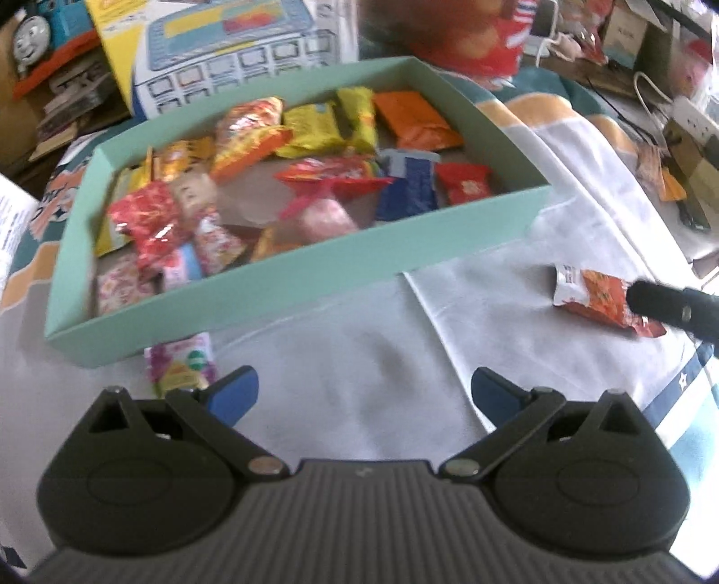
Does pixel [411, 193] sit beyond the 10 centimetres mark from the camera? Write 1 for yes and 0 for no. 1
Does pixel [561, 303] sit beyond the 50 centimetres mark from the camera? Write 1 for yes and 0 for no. 0
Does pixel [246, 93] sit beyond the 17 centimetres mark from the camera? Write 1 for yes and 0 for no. 1
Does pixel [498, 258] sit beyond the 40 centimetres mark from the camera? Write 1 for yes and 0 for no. 0
